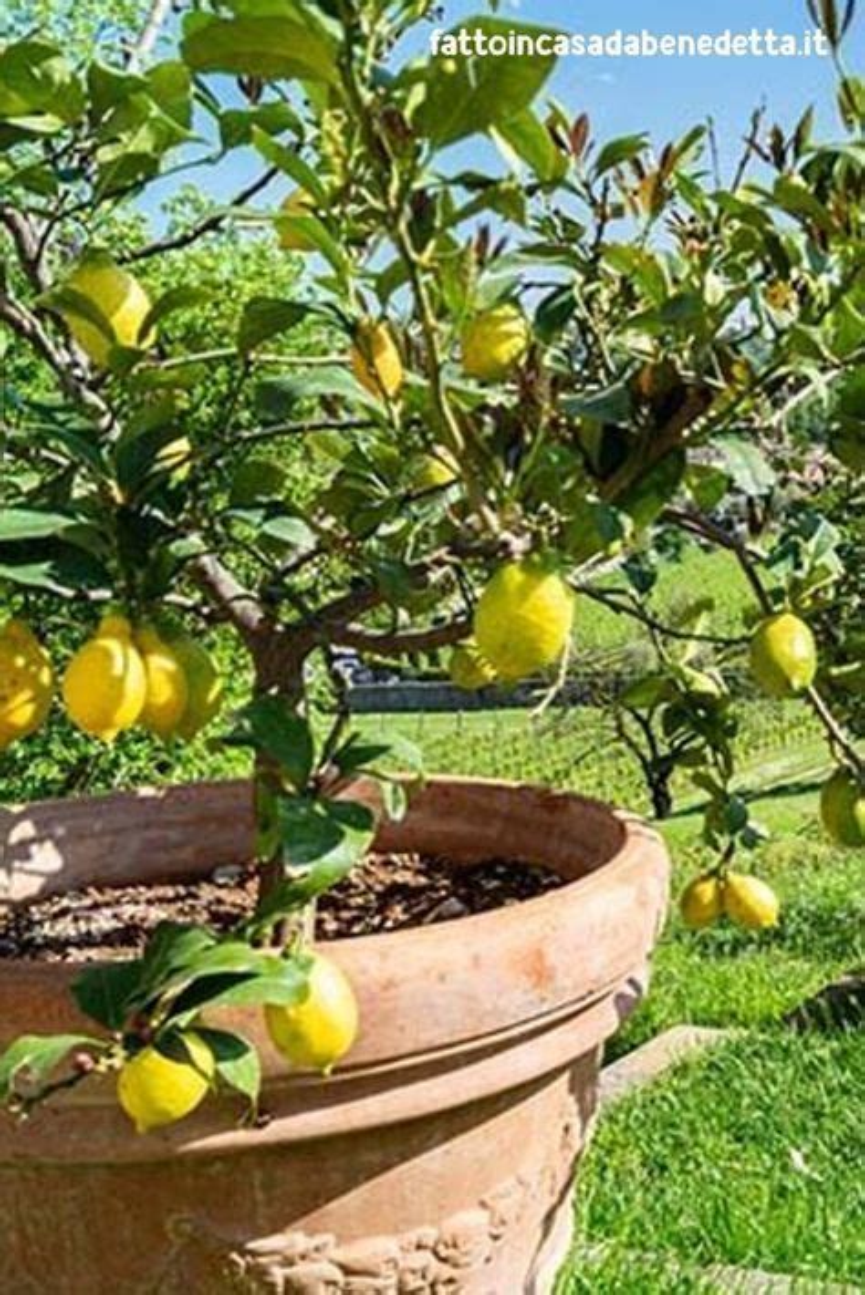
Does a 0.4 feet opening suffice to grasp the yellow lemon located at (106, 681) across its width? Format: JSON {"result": true}
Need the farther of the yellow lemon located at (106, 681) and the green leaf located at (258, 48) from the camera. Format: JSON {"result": "yellow lemon"}
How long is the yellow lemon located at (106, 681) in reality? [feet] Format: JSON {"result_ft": 0.3}
